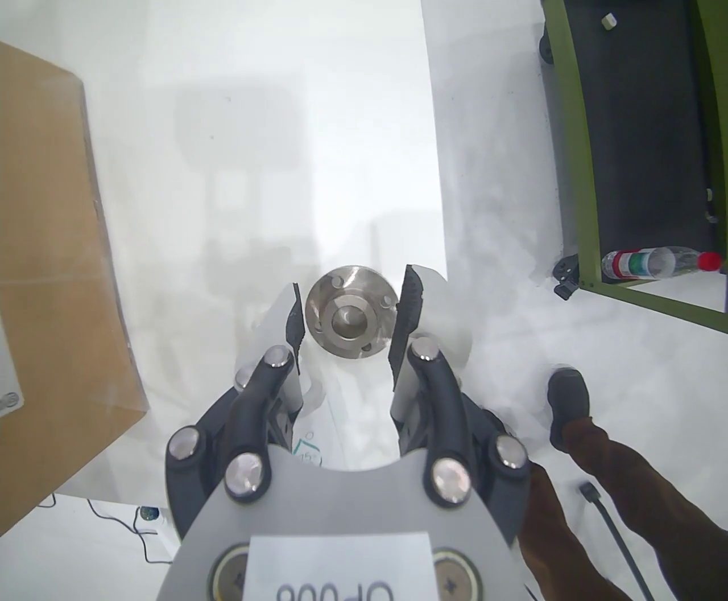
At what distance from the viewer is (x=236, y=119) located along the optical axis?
0.501 feet

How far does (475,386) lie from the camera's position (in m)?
0.826

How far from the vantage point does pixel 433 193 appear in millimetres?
147

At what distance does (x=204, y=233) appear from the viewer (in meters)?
0.171

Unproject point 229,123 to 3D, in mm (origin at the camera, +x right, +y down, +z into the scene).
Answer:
(-70, -98, 153)

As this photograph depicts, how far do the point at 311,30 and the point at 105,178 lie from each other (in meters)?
0.157

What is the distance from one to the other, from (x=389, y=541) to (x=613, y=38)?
36.34 inches

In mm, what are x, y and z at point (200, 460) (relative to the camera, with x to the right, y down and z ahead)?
(-36, 40, 64)

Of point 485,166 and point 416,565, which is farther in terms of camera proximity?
point 485,166

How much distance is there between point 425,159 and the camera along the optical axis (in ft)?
0.472

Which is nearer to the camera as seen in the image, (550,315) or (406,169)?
(406,169)

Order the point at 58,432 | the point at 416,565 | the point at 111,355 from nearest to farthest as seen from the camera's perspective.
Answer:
1. the point at 416,565
2. the point at 58,432
3. the point at 111,355

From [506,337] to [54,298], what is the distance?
0.900 m

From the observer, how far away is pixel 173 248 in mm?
176

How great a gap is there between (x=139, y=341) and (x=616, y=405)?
1.190 m

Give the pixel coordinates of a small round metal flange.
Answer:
(350,320)

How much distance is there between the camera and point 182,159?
162 millimetres

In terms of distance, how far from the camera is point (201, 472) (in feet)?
0.206
